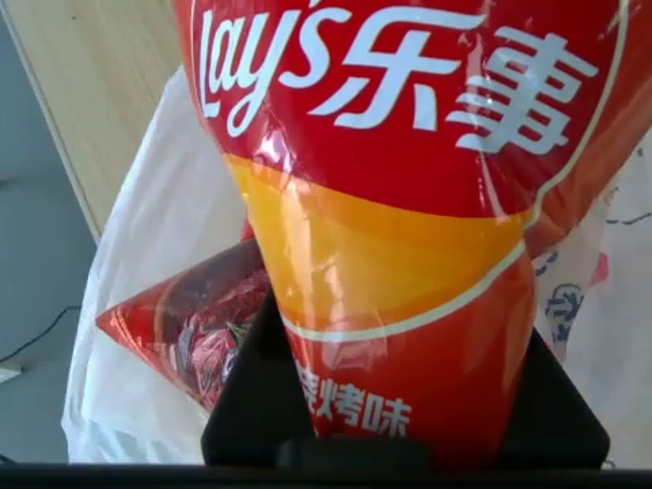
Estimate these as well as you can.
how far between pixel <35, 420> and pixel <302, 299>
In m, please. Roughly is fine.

1.30 m

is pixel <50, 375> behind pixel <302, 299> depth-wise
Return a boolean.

True

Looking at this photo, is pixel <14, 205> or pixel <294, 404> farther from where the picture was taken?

Pixel <14, 205>

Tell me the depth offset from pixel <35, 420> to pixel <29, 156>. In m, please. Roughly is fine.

0.32 m

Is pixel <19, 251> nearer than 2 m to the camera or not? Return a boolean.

True

